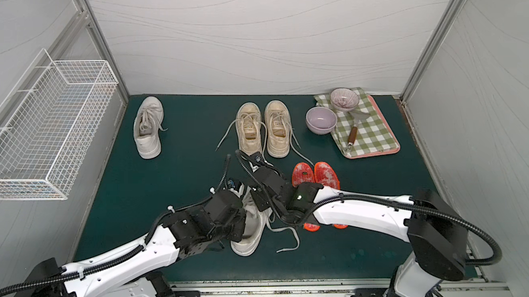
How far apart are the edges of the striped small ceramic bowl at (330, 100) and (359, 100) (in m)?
0.12
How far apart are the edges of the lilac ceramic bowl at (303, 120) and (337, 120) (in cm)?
12.5
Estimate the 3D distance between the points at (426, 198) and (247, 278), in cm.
53.4
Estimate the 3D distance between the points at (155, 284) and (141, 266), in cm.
19.6
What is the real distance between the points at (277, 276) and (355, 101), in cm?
70.8
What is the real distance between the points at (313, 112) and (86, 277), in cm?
85.5
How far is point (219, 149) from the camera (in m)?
1.07
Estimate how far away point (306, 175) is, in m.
0.99
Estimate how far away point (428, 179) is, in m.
1.00
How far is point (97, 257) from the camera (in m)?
0.47
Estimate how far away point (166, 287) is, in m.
0.67
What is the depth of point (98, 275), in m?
0.45
